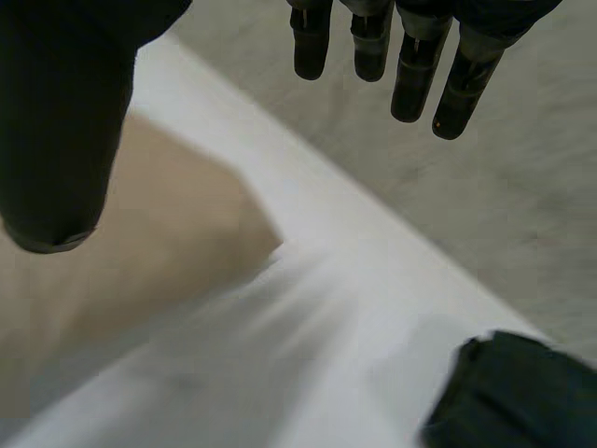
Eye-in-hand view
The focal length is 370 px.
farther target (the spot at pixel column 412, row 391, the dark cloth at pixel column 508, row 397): The spot at pixel column 412, row 391
